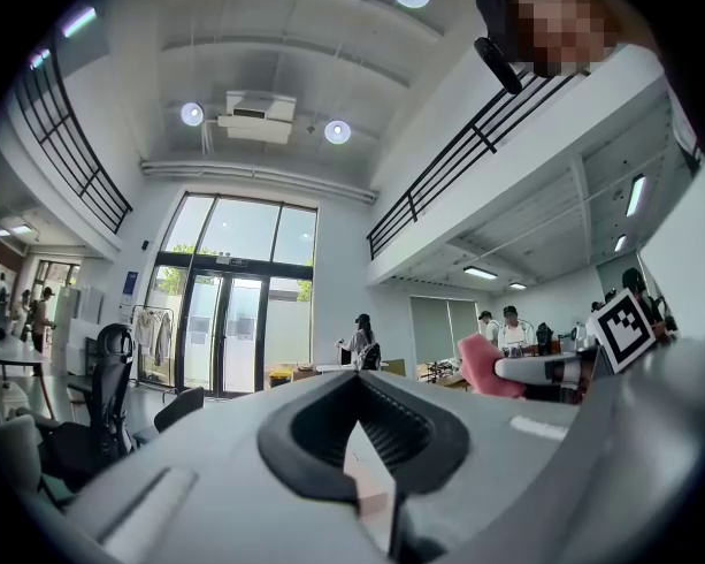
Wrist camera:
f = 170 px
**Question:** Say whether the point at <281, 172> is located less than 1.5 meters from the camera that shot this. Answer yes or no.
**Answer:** No

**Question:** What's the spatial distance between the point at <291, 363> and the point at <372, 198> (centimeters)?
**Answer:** 419.0 centimeters

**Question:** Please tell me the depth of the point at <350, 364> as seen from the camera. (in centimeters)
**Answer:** 255.5 centimeters

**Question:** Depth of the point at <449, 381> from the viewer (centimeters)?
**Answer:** 307.5 centimeters

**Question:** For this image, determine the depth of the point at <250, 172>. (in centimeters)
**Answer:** 320.6 centimeters

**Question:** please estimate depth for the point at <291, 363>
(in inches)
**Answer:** 114.6 inches

